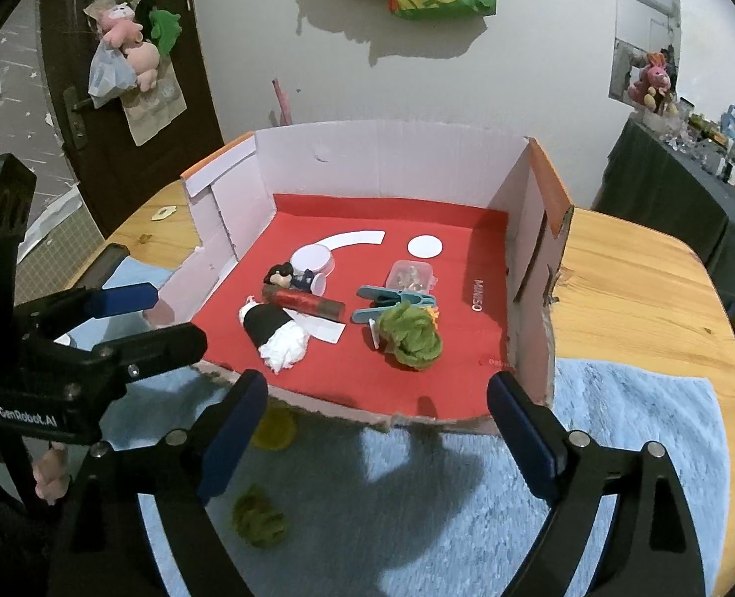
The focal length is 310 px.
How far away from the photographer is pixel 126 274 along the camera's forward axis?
31.6 cm

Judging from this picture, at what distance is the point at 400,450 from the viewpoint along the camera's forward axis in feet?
0.541

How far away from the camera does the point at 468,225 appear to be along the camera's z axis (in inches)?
11.35

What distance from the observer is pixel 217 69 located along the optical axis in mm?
1036

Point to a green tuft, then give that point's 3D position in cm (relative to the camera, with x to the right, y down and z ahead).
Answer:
[259, 521], at (-5.8, 11.9, 12.5)

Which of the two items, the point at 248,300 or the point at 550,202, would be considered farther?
the point at 248,300

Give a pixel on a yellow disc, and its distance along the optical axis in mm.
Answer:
(276,429), 170 mm

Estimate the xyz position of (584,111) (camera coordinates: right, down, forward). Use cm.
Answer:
(76.1, -65.7, 73.0)

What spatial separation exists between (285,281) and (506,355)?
0.180 meters

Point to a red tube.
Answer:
(304,302)

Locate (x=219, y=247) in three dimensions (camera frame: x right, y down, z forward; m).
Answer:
(-0.146, -0.049, 0.274)

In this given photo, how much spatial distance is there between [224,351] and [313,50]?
1.216 meters

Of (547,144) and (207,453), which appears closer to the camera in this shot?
(207,453)

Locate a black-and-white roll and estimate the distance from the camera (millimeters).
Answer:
(274, 334), 198 millimeters

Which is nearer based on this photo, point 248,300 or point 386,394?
point 386,394

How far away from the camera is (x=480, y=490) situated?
142 mm

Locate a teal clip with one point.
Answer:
(393, 302)

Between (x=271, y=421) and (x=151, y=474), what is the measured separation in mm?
125

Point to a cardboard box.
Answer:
(393, 158)

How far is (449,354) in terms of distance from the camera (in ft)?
0.653

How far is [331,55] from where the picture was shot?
903mm

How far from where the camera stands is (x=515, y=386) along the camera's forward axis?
0.299 feet

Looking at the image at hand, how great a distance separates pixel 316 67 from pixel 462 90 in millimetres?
578
